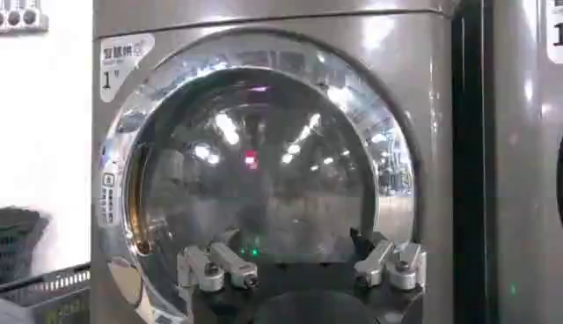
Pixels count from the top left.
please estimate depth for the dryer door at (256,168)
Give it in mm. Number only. 558
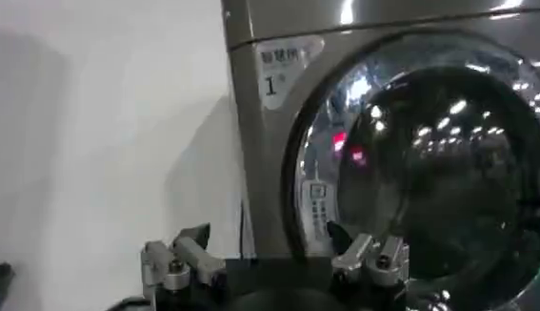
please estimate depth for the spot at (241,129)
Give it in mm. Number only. 589
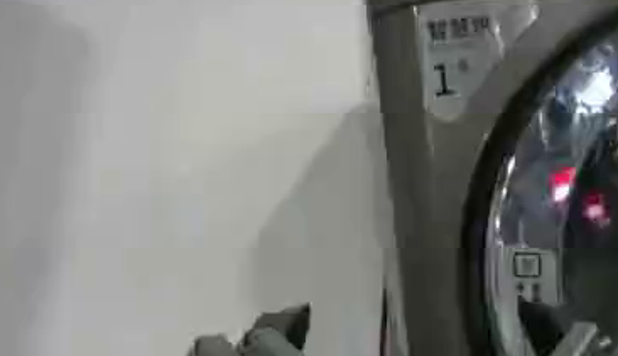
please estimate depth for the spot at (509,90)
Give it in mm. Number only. 548
